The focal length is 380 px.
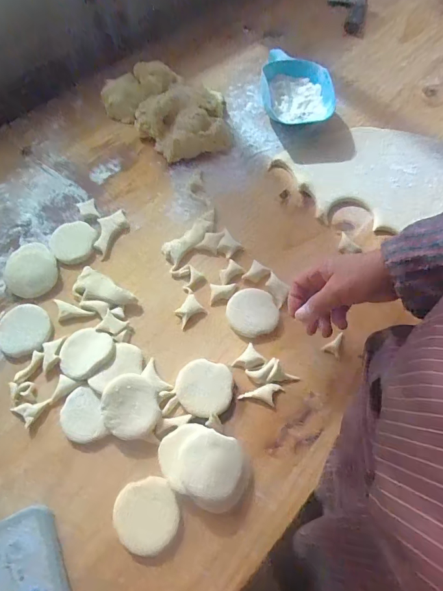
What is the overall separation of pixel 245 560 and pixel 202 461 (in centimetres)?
11.3

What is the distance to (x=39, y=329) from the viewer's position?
53.2 centimetres

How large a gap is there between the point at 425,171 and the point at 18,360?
0.72m

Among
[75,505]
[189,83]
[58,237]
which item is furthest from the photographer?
[189,83]

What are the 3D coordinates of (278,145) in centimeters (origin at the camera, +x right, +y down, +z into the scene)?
(10.5, -27.7, 70.2)

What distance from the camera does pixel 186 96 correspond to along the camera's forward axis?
0.67 metres

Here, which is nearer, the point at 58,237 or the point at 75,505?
the point at 75,505

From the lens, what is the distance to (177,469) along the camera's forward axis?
434 mm

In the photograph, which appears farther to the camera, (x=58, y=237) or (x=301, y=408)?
(x=58, y=237)

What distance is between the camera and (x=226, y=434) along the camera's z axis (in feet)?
1.55

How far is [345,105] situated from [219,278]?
455 mm

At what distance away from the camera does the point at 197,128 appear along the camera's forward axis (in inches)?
26.22

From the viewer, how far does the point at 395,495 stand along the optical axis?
211mm

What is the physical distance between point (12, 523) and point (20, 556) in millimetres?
33

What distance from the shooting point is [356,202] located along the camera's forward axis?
64.2 cm

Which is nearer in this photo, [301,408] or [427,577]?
[427,577]

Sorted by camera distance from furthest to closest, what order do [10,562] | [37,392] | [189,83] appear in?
[189,83], [37,392], [10,562]

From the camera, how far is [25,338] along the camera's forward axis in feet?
1.73

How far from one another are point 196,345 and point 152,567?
0.26 meters

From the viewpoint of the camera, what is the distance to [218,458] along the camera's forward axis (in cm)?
43.3

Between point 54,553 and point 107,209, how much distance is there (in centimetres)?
47.6

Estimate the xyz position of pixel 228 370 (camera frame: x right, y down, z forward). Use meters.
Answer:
(0.009, 0.099, 0.504)

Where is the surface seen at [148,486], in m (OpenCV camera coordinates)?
(-0.085, 0.222, 0.442)
